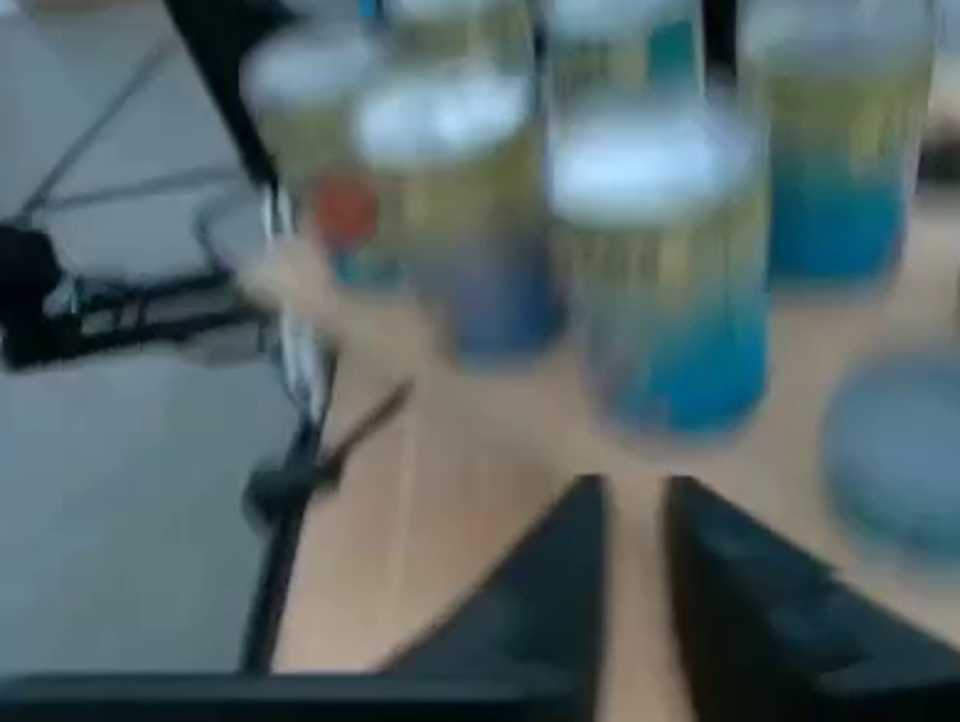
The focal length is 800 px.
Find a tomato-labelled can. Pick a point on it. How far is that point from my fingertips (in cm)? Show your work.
Where the fingertips would meet: pixel (643, 504), depth ≈ 10.9 cm
Tomato-labelled can: pixel (313, 67), depth ≈ 32.4 cm
Ahead = object depth − fingertip depth = 32.4 − 10.9 = 21.5 cm
Right of the fingertips ≈ -11.3 cm
Down from the fingertips ≈ -14.0 cm
Straight-line distance = √(ahead² + right² + down²) = √(21.5² + (-11.3)² + (-14.0)²) = 28.0 cm
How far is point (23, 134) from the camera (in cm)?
326.0
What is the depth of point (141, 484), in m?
1.68
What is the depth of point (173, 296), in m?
0.64
